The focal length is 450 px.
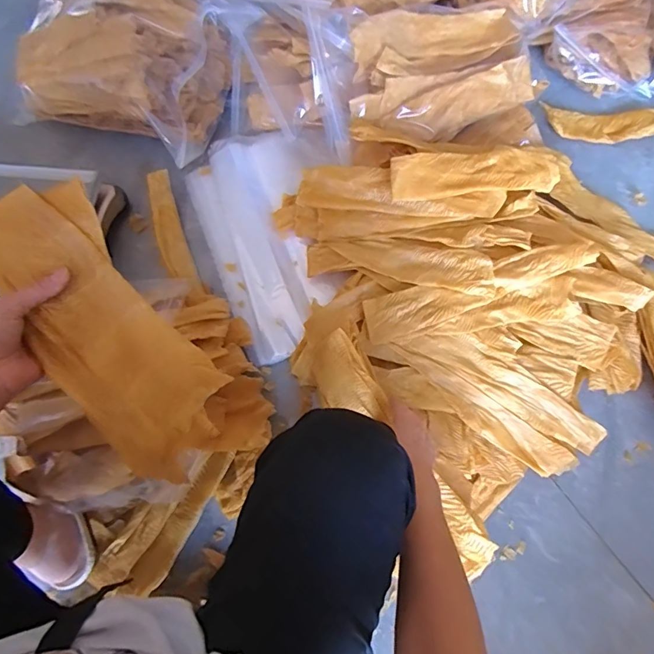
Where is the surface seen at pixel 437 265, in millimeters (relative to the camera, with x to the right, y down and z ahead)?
(179, -101, 724)

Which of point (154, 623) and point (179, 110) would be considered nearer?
point (154, 623)

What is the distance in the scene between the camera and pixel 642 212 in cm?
86.8

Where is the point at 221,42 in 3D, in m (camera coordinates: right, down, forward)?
(-0.205, -0.553, 0.863)

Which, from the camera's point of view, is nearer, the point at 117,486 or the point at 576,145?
the point at 117,486

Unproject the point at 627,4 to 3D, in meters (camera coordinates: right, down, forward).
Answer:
(0.599, -0.643, 0.862)

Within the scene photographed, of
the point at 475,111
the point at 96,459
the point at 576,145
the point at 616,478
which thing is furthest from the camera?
the point at 576,145

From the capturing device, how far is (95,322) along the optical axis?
16.32 inches

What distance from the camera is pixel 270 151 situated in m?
0.893

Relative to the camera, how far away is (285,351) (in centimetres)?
79.4

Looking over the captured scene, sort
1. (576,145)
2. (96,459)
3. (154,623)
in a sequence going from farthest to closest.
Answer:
(576,145) > (96,459) > (154,623)

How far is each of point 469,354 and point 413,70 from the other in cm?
51.8

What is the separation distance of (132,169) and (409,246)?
1.968 ft

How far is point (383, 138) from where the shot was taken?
77.5 centimetres

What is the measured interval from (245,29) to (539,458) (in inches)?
35.52

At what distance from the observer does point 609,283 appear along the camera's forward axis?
2.265ft

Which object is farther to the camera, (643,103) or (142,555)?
(643,103)

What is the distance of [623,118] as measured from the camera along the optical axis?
2.957 feet

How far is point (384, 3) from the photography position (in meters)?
0.801

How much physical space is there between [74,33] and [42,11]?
145mm

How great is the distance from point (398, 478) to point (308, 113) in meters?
0.729

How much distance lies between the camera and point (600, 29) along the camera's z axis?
2.861ft

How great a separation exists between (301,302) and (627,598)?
0.668 meters
